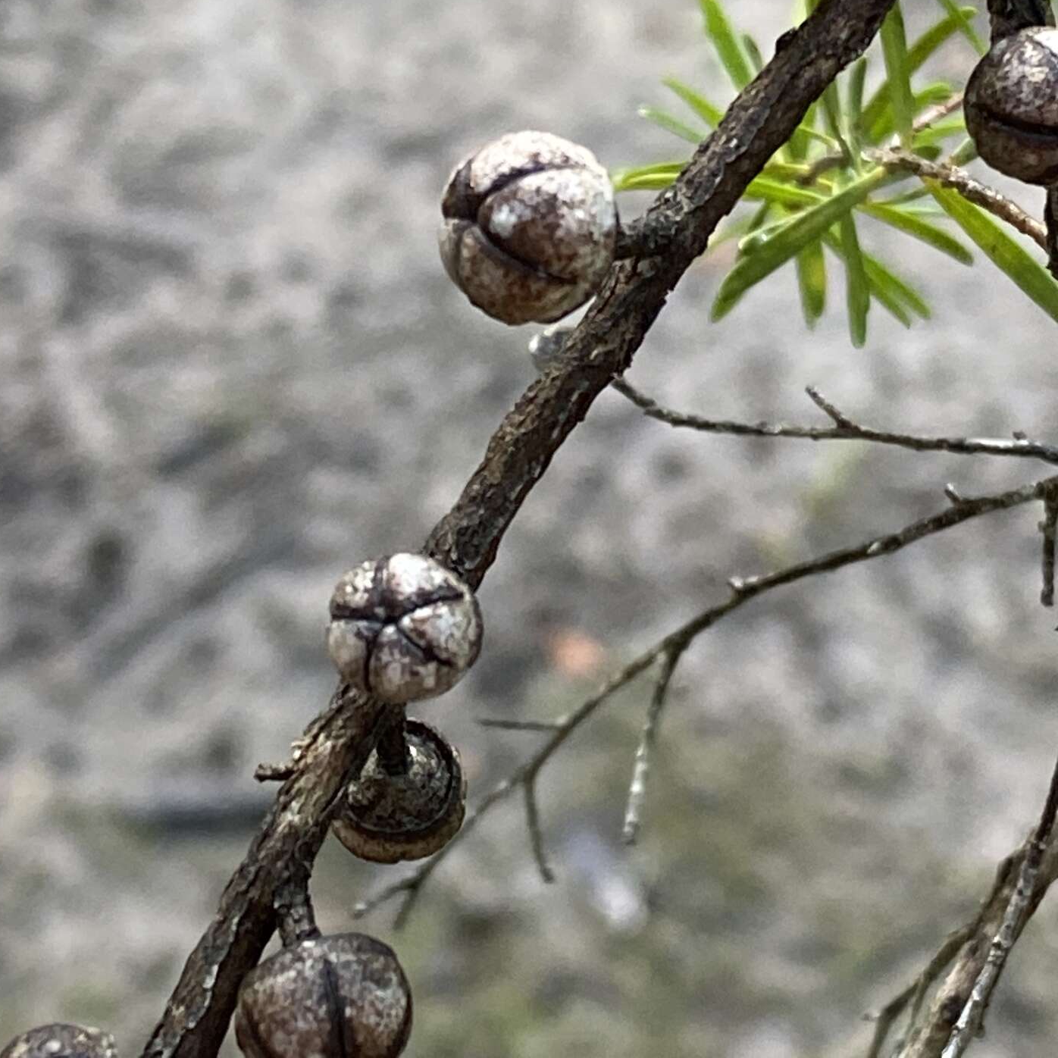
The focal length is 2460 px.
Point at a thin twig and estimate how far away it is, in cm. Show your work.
Pixel: (647, 749)
Opposite edges: (625, 843), (667, 649)
Size in pixels = √((667 − 625)² + (843 − 649)²) = 198 px
Real size ≈ 1.2 cm
Depth = focal length × real size / size in pixels = 2460 × 1.2 / 198 = 14.9 cm
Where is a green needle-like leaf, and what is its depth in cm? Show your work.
Pixel: (791, 240)
Opposite edges: (711, 308), (886, 169)
Size in pixels = √((886 − 711)² + (308 − 169)²) = 223 px
Real size ≈ 1.2 cm
Depth = focal length × real size / size in pixels = 2460 × 1.2 / 223 = 13.2 cm
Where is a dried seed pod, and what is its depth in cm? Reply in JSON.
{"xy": [529, 226], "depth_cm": 10.6}
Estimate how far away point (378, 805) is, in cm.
11.5
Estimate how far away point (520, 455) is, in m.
0.111
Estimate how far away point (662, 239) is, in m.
0.110
